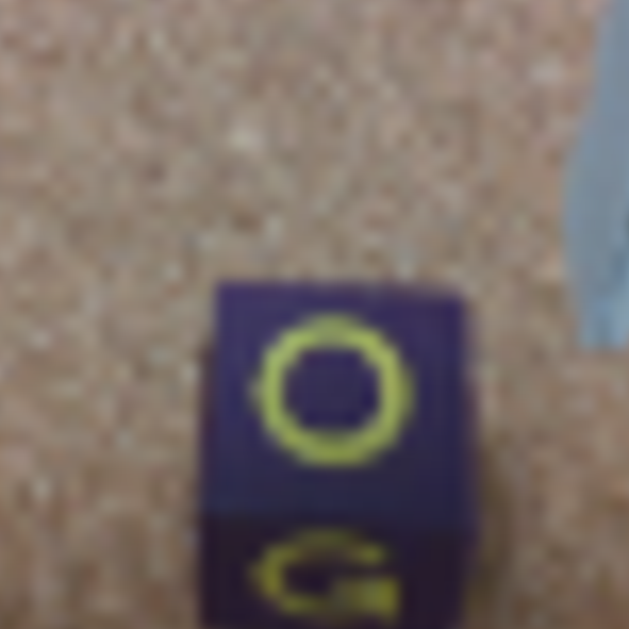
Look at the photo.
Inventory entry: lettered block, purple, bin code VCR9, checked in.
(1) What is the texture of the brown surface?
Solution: Speckled and grainy
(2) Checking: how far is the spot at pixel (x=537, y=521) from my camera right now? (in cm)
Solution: ~25.2 centimeters.
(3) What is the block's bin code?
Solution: The block's bin code is VCR9.
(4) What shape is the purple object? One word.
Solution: Cube
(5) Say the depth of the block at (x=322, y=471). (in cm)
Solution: ~21.7 centimeters.
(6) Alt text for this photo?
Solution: A dark purple block with yellow-green letters sits on a speckled brown surface.
